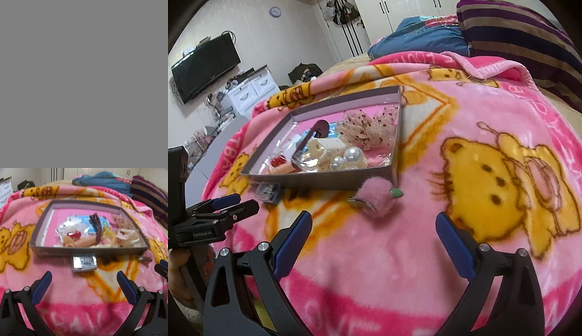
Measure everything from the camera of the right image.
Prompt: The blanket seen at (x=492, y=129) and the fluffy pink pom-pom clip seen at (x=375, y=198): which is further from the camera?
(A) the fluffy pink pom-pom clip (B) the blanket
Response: B

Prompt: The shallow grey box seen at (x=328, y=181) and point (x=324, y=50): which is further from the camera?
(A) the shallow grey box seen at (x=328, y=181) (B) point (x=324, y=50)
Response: B

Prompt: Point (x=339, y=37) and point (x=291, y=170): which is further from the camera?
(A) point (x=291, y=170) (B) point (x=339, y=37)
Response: B

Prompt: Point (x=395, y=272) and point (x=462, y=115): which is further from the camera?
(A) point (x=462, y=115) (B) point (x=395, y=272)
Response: A

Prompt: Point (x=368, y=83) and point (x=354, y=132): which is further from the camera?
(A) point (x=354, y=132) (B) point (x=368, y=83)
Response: B

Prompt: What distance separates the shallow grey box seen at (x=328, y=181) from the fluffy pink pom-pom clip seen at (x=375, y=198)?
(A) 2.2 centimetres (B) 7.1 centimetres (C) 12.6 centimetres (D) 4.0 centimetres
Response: B

